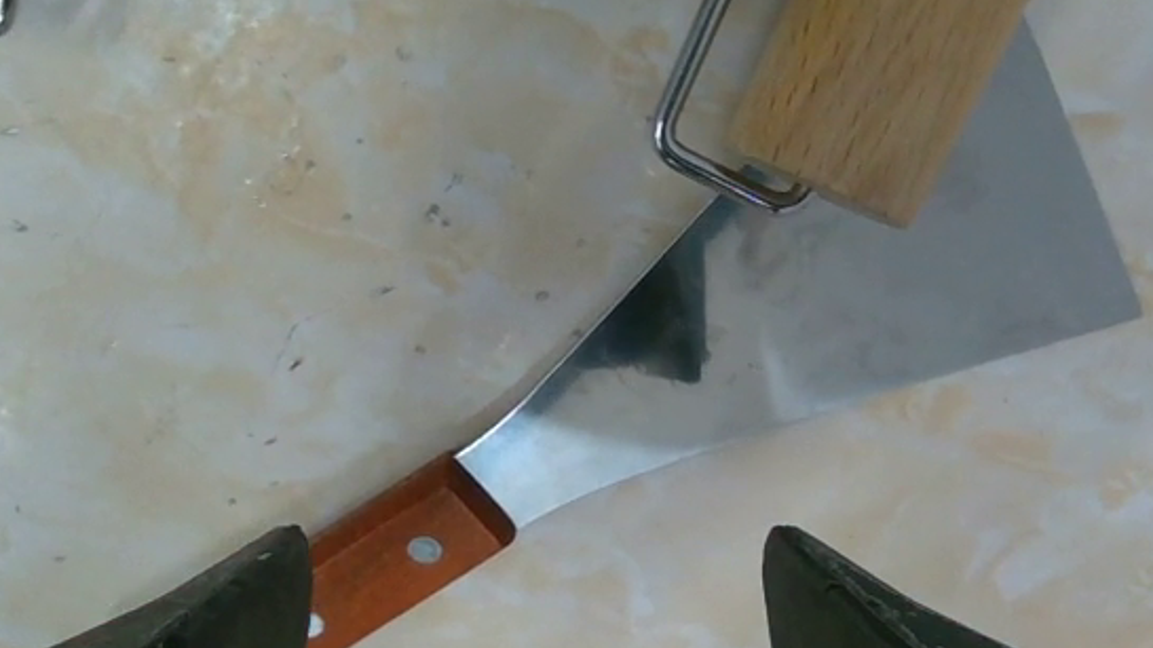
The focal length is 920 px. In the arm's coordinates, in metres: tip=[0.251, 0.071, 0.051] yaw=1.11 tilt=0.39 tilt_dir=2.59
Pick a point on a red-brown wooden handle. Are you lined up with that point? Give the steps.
Red-brown wooden handle: pixel (433, 526)
Going straight down, the gripper lands at: (534, 422)
Gap right in the picture ≈ -0.021 m
Gap up in the picture ≈ -0.017 m
Picture right, in the arm's axes = (cos(yaw), sin(yaw)) = (cos(1.11), sin(1.11)) = (0.445, 0.896)
Picture up, in the arm's axes = (-sin(yaw), cos(yaw)) = (-0.896, 0.445)
Move = gap right × picture right + gap up × picture up = -0.021 × (0.445, 0.896) + (-0.017) × (-0.896, 0.445) = (0.006, -0.026) m
New position = tip + move = (0.251, 0.071) + (0.006, -0.026) = (0.257, 0.045) m
Length of the move = √(0.006² + (-0.026)²) = 0.027 m
Lined up (within 0.02 m)? 0.027 ≥ 0.02, so no
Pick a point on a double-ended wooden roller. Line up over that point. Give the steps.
Double-ended wooden roller: pixel (894, 30)
Going straight down, the gripper lands at: (534, 422)
Gap right in the picture ≈ 0.047 m
Gap up in the picture ≈ 0.077 m
Picture right, in the arm's axes = (cos(yaw), sin(yaw)) = (cos(1.11), sin(1.11)) = (0.445, 0.896)
Picture up, in the arm's axes = (-sin(yaw), cos(yaw)) = (-0.896, 0.445)
Move = gap right × picture right + gap up × picture up = 0.047 × (0.445, 0.896) + 0.077 × (-0.896, 0.445) = (-0.048, 0.076) m
New position = tip + move = (0.251, 0.071) + (-0.048, 0.076) = (0.203, 0.147) m
Length of the move = √((-0.048)² + 0.076²) = 0.090 m
Lined up to begin with (within 0.02 m)? 0.090 ≥ 0.02, so no
